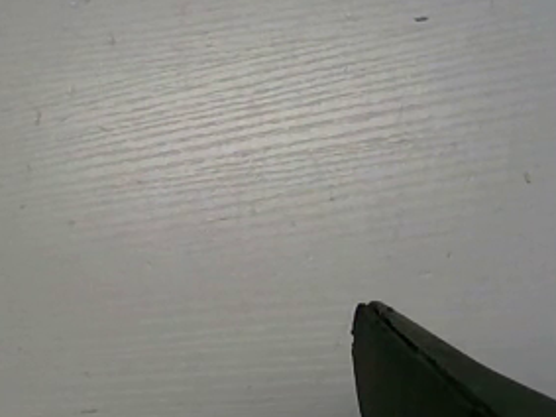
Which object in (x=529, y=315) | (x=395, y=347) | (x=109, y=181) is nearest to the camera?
(x=395, y=347)

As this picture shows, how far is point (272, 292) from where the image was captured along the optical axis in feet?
1.02

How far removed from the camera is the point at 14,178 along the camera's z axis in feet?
1.07

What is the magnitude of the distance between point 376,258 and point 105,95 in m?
0.13

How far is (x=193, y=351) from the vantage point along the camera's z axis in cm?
31.4

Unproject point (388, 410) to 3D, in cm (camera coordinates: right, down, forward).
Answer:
(1.8, 3.3, 12.8)

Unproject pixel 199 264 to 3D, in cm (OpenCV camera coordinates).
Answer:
(-3.3, 2.3, 31.6)

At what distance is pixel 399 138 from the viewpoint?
0.31 metres

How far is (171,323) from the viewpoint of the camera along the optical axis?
1.035ft

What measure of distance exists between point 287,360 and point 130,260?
7.7 cm

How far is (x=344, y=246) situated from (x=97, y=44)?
0.443 ft

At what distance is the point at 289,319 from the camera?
0.31 m

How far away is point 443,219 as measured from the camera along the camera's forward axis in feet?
1.01

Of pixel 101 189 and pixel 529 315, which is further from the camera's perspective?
pixel 101 189

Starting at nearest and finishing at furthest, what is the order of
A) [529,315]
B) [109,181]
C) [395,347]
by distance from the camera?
[395,347] → [529,315] → [109,181]

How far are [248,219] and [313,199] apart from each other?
1.07 inches

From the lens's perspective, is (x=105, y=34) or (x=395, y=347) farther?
(x=105, y=34)

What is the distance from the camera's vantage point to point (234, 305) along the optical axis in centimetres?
31.3

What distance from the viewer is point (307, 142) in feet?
1.03

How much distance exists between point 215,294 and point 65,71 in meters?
0.12

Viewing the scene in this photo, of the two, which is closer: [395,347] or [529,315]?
[395,347]

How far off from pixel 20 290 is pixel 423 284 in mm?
168

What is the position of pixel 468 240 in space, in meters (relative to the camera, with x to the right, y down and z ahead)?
(0.072, 0.013, 0.305)
